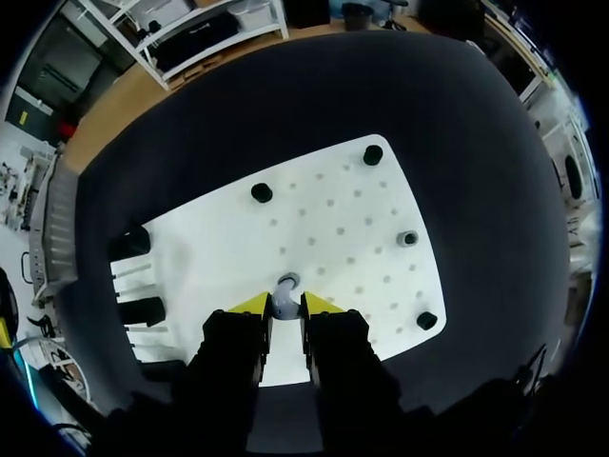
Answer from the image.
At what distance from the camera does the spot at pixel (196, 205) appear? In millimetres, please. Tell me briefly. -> The camera is 146 mm from the spot at pixel (196, 205).
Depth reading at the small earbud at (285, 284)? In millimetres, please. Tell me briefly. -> 121 mm, roughly.
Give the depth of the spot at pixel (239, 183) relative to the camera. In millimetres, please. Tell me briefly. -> 143 mm or so.
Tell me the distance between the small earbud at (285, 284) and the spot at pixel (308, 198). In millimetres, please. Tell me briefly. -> roughly 57 mm
